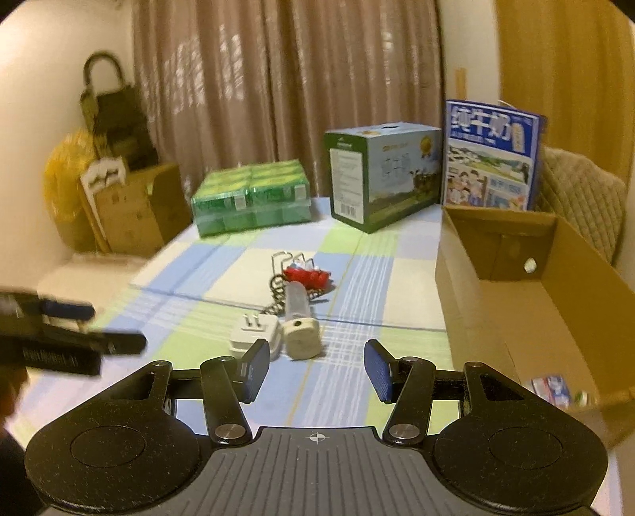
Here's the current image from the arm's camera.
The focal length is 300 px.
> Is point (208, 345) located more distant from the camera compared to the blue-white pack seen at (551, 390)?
Yes.
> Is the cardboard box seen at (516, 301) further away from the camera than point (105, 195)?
No.
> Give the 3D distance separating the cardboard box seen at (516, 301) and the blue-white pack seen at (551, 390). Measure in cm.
19.6 centimeters.
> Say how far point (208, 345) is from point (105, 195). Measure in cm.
121.1 centimeters.
